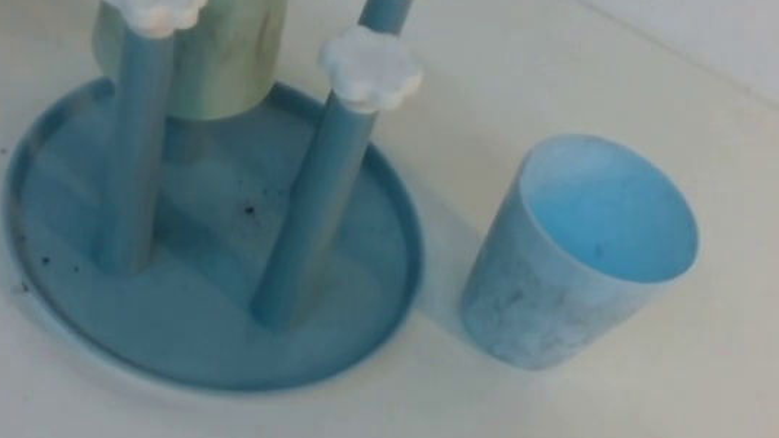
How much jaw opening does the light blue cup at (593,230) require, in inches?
2.7 in
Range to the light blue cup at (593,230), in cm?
39.8 cm
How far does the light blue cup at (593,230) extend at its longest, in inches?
4.0 in
